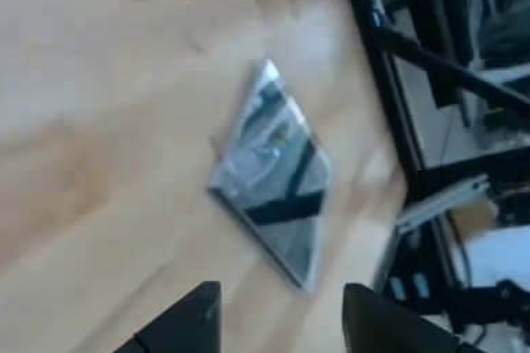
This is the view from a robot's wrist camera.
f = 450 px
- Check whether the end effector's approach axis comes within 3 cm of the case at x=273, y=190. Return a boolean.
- false
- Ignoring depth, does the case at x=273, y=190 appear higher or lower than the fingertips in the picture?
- higher
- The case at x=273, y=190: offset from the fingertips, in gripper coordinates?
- 1.3 cm right, 4.8 cm down, 27.5 cm forward
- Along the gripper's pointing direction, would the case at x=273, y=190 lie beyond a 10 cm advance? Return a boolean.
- true
